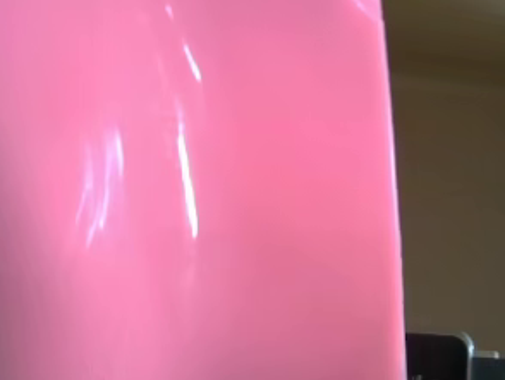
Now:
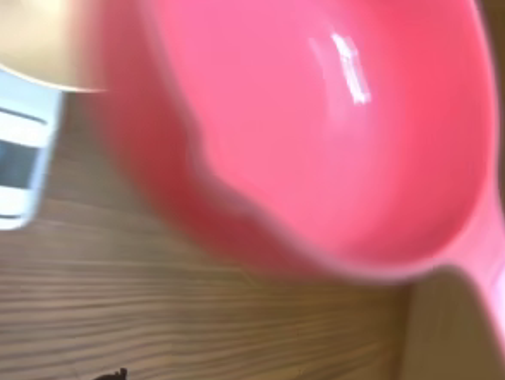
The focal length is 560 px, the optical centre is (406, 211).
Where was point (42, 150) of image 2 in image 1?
out of view
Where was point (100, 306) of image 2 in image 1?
out of view
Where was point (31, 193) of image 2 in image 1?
out of view
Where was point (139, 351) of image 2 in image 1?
out of view
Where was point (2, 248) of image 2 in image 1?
out of view
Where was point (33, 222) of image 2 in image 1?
out of view
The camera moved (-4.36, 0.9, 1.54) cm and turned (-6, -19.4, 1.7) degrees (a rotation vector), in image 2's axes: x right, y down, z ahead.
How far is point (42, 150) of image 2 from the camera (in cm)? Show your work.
In image 1: out of view, so can't triangulate
Depth ≈ 30.3 cm
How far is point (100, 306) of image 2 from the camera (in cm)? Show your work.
In image 1: out of view, so can't triangulate
Depth ≈ 37.3 cm
